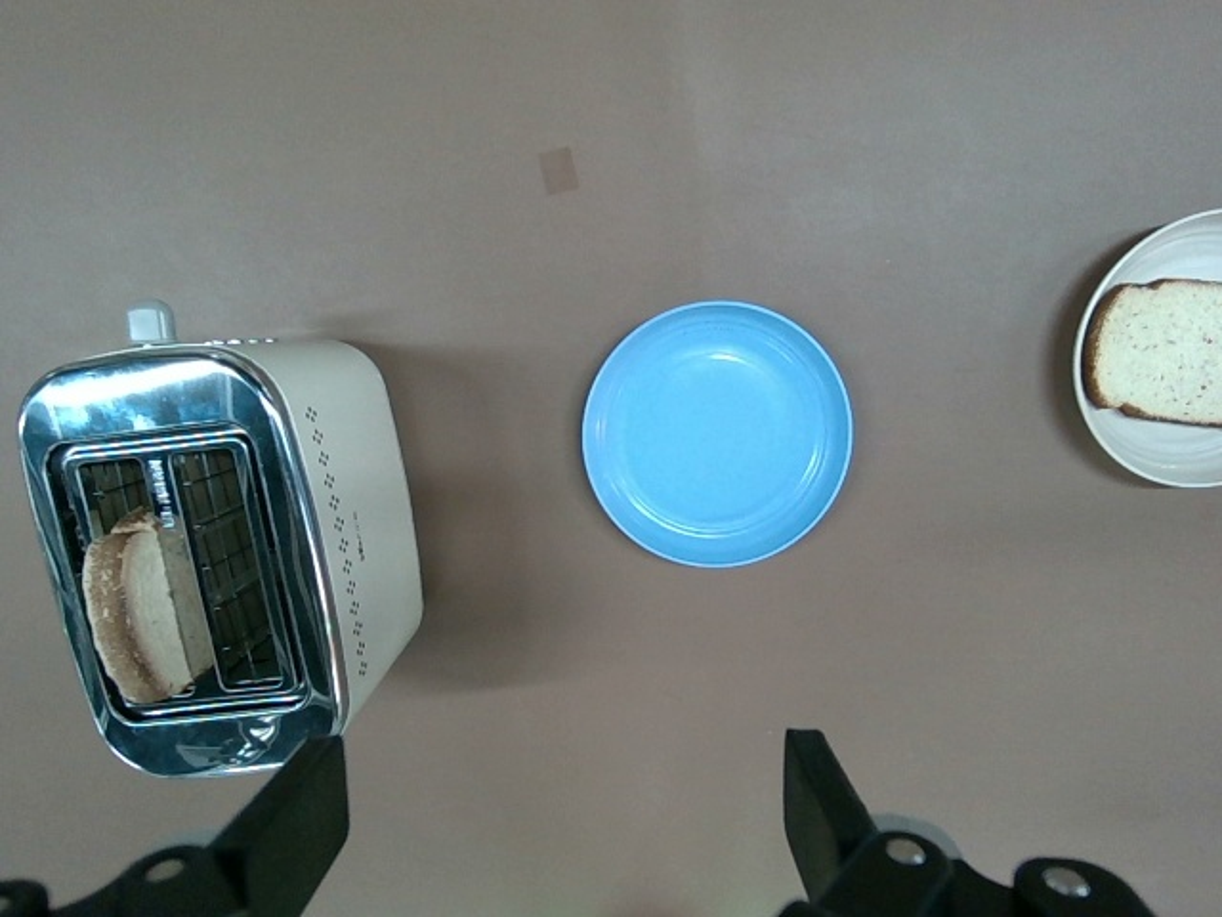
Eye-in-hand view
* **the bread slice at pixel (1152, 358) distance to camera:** 531 mm
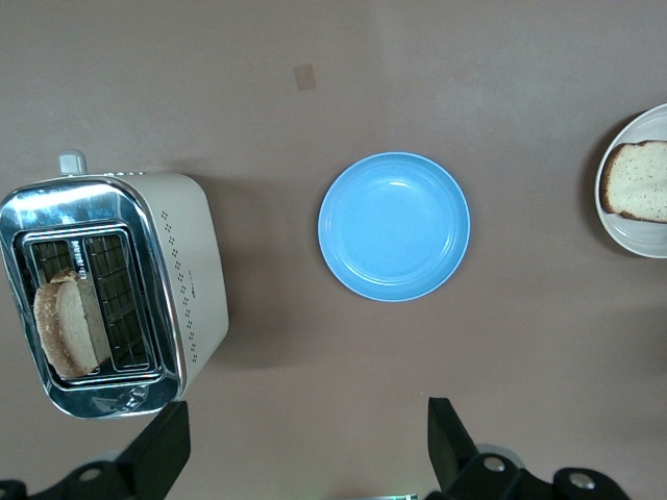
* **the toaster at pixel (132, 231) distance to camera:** 376 mm
